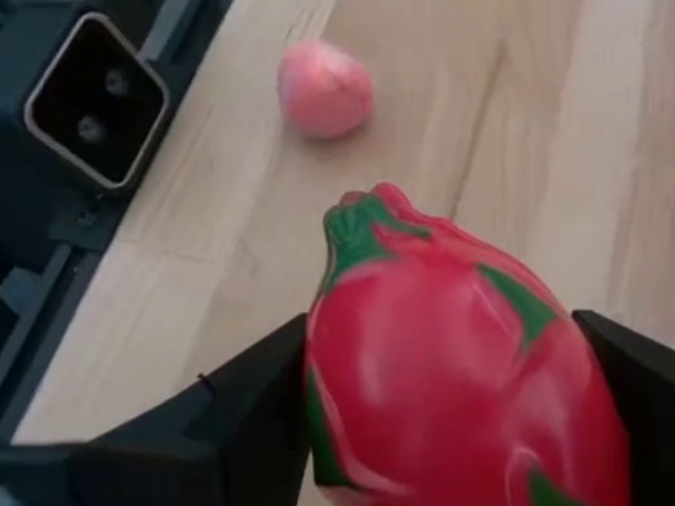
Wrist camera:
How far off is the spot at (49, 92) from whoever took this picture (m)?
0.159 m.
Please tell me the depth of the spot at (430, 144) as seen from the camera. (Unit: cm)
18.2 cm.
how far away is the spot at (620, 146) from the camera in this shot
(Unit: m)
0.166 m.
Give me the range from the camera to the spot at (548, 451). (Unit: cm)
6.6 cm.
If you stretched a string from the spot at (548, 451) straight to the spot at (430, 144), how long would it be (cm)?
13.1 cm.
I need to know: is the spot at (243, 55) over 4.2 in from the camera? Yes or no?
Yes.
